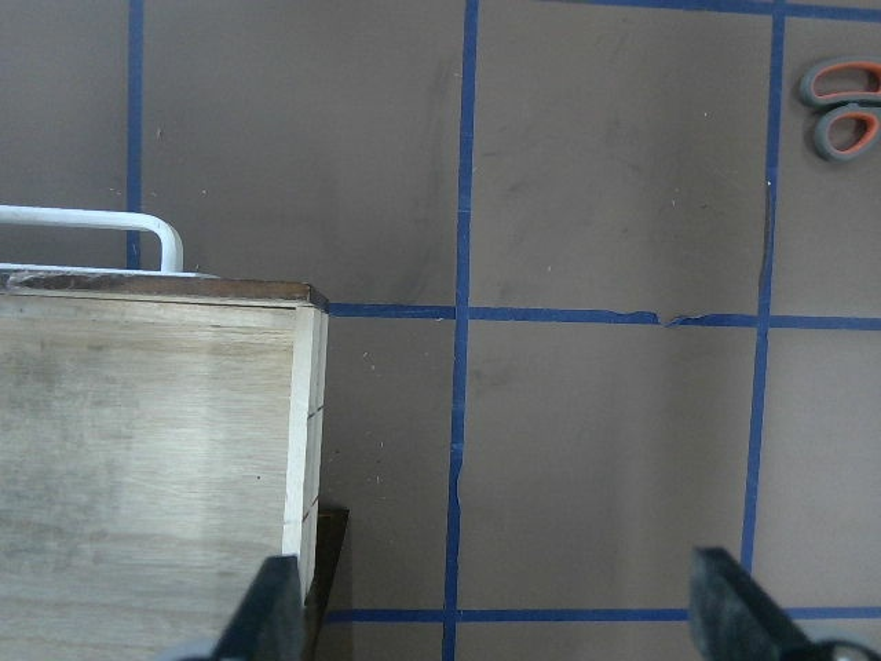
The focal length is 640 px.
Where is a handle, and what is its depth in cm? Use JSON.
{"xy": [821, 138], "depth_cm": 48.4}
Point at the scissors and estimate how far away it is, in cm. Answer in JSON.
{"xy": [858, 103], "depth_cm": 48.7}
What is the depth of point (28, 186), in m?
0.460
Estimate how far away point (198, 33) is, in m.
0.459
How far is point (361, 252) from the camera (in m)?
0.477
